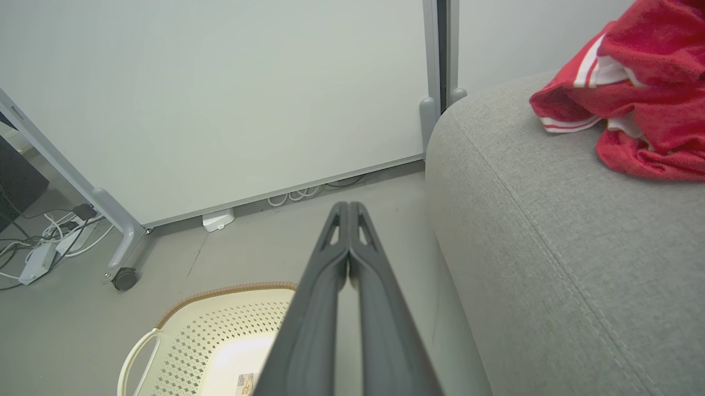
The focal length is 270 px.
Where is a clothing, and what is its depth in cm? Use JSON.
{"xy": [633, 110], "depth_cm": 20.5}
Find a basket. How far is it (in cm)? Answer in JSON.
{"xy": [220, 330], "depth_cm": 52.5}
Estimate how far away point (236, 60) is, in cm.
57.4
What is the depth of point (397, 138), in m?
0.739
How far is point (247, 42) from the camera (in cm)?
55.5
